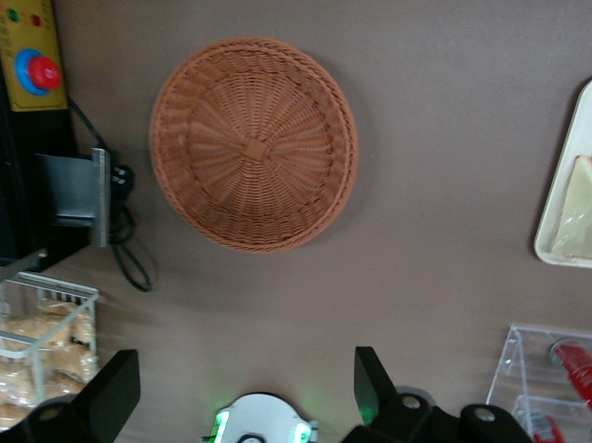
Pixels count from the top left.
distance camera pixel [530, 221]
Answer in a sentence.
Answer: Pixel [530, 221] sits about 20.9 inches away.
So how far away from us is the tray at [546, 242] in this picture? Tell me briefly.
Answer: Roughly 21.0 inches.
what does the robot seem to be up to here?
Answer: probably picking or placing food items
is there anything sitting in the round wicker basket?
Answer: no, it's empty
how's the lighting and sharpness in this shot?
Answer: it's evenly lit but a bit dim, and slightly soft overall.
